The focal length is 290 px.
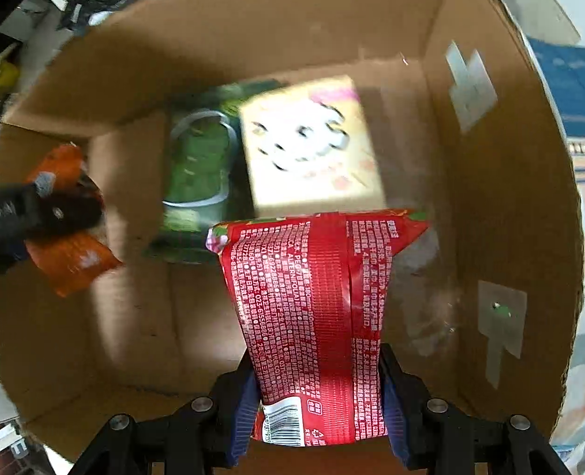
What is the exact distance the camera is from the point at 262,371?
0.098 m

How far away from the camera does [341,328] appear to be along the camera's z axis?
9.3cm

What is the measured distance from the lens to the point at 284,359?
9.7cm

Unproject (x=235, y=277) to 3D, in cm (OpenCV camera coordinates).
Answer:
(-1.9, 1.3, 9.6)

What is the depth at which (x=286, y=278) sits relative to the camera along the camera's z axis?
95 millimetres

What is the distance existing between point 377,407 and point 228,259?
79 mm

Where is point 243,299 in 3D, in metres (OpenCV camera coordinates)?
(-0.017, 0.021, 0.097)

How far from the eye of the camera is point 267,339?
0.097m

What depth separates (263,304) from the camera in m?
0.096

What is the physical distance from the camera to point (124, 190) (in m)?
0.228

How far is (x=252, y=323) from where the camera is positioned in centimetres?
9.7

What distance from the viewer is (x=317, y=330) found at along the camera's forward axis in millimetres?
94

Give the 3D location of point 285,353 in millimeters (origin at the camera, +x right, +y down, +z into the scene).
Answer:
(-3, 41, 97)
